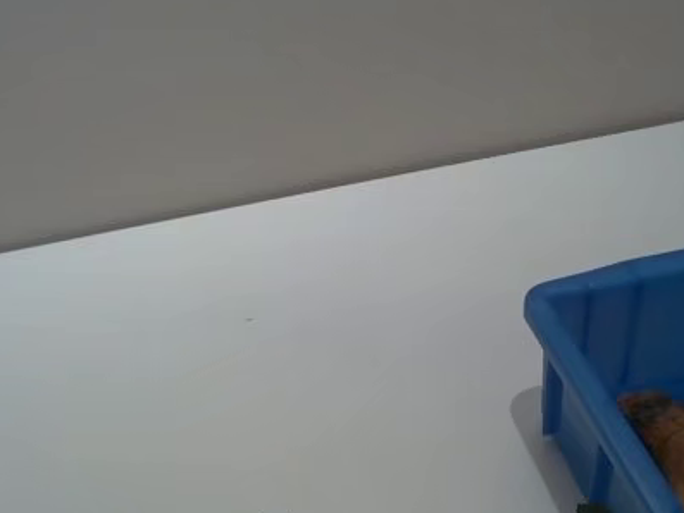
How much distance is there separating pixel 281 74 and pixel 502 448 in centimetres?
29.3

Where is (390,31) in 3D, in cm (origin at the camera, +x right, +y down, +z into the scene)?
(3.3, -15.1, 47.0)

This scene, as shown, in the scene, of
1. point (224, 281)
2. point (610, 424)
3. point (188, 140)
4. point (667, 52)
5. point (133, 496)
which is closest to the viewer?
point (610, 424)

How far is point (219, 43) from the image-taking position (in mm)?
454

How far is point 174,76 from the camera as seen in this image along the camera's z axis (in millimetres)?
460

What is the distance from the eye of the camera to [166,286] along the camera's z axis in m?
0.430

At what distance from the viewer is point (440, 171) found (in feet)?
1.682

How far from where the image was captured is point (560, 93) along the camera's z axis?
1.698 feet

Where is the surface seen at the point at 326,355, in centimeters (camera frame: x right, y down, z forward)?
(-0.8, 5.3, 36.2)

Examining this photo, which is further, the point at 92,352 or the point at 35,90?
the point at 35,90

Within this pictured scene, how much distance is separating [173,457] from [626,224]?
0.309 meters

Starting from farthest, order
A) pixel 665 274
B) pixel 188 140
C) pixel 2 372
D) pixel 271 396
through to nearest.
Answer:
pixel 188 140 → pixel 2 372 → pixel 271 396 → pixel 665 274

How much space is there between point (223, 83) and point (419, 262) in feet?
0.586

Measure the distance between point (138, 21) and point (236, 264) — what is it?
160 millimetres

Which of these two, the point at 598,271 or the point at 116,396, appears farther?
the point at 116,396

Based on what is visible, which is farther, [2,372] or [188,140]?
[188,140]

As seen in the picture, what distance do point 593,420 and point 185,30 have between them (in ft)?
1.152

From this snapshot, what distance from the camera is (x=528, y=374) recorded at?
336 millimetres

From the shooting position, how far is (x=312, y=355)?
36.3 cm

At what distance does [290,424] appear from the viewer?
326 mm

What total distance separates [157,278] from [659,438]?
309 mm

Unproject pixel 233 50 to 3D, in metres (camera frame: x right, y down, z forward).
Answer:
(-0.069, -0.133, 0.458)

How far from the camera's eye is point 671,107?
542 millimetres
